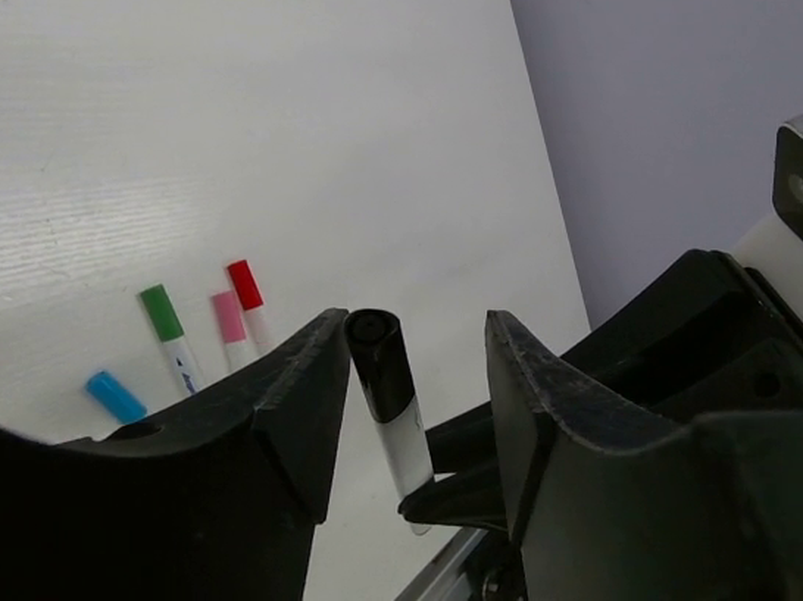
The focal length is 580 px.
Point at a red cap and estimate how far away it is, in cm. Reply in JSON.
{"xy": [240, 274], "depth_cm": 35.3}
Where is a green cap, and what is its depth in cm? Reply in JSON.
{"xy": [156, 300], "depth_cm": 31.0}
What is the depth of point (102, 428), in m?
0.283
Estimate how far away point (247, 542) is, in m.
0.077
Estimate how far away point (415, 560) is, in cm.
43.6
